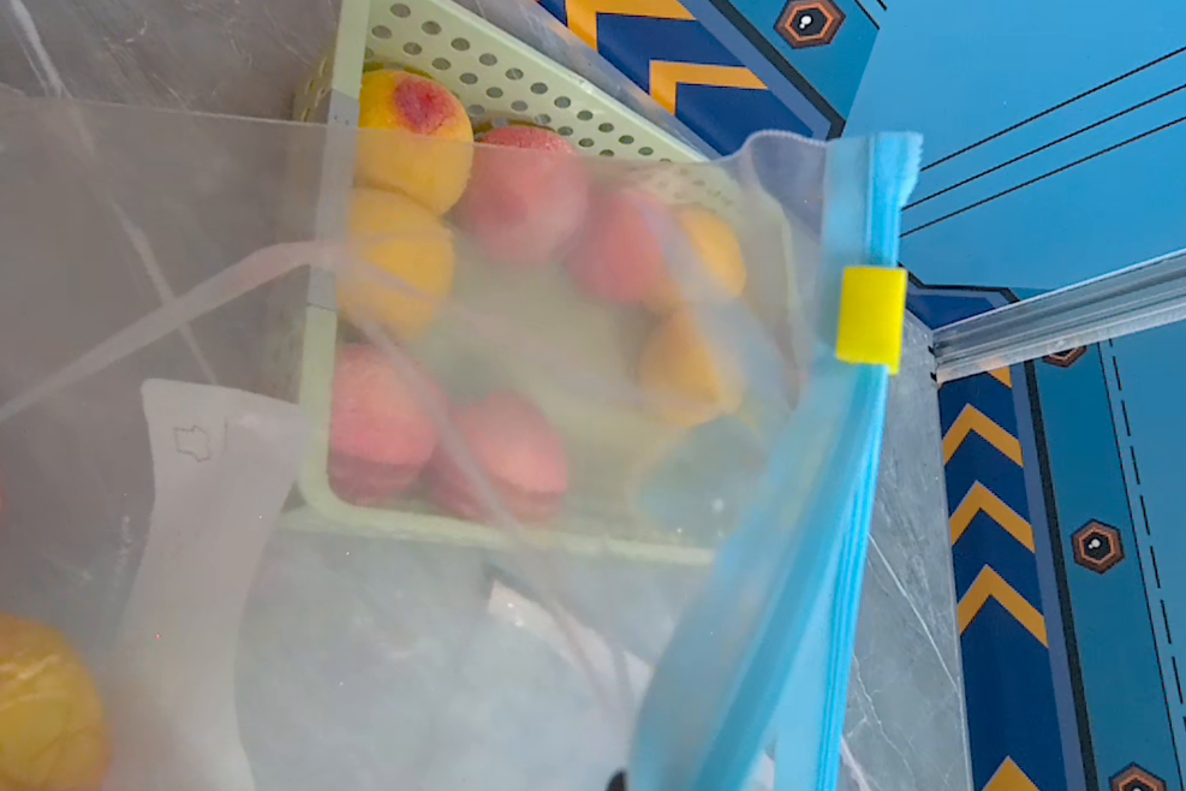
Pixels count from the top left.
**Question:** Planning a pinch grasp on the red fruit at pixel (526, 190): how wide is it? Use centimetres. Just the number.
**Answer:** 5.6

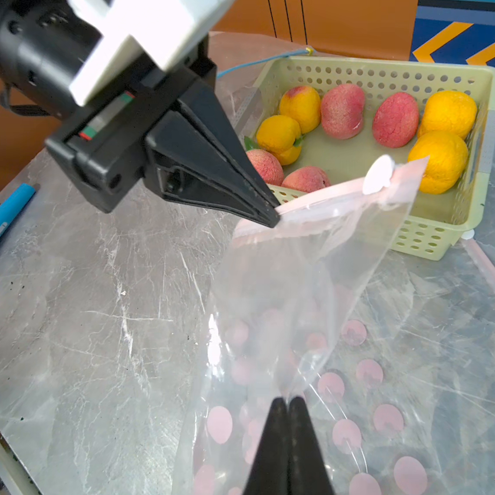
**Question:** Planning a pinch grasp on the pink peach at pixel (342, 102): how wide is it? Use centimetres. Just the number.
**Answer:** 5.5

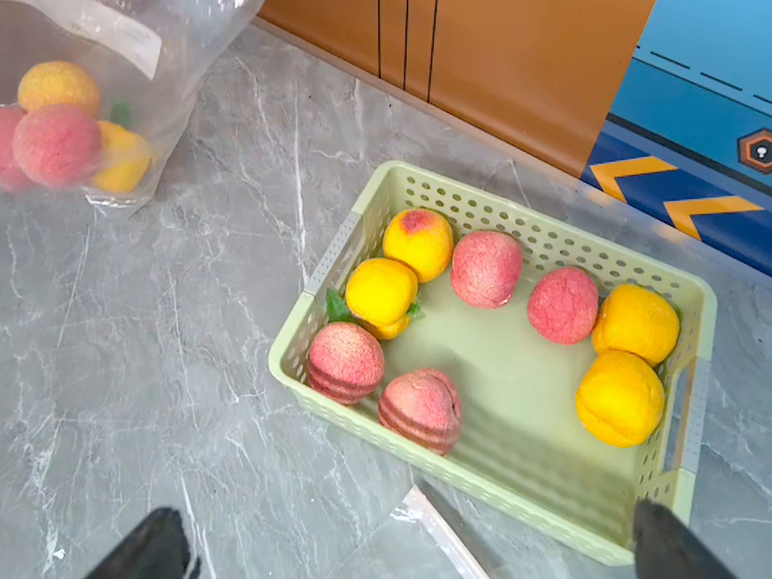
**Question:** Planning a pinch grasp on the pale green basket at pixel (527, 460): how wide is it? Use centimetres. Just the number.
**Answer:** 29.8

